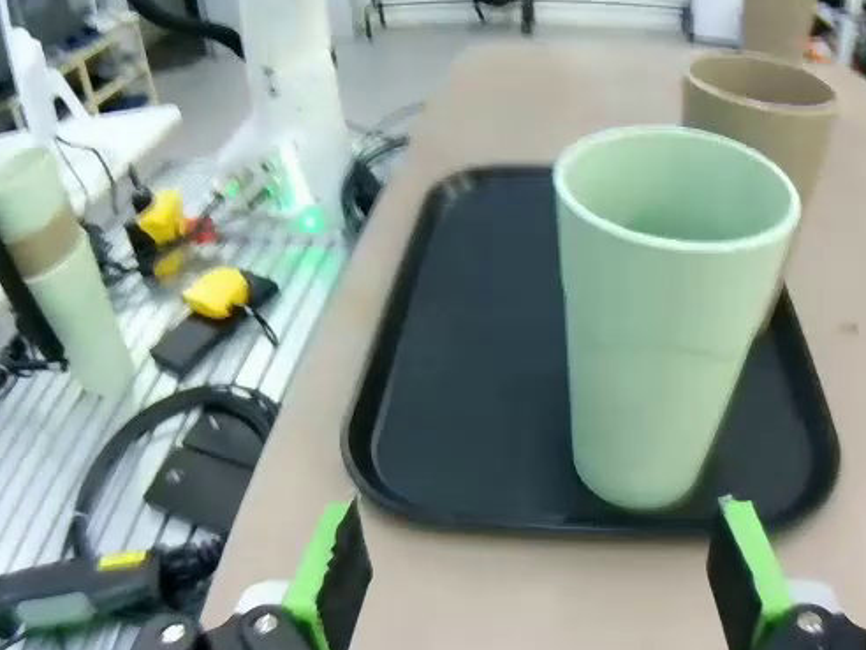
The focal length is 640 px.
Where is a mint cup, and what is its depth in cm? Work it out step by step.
Location: (675, 219)
Endpoints: (566, 323), (766, 309)
Span in the image = √((766 - 566)² + (323 - 309)²) = 200 px
True span ≈ 7.6 cm
Depth = focal length × true span / span in the image = 640 × 7.6 / 200 = 24.3 cm
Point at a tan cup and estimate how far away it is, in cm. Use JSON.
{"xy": [780, 0], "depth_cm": 55.7}
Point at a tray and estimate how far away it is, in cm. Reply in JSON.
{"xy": [456, 427], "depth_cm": 34.0}
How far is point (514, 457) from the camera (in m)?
0.325
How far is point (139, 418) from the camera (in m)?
0.520
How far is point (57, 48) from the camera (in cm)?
223.5
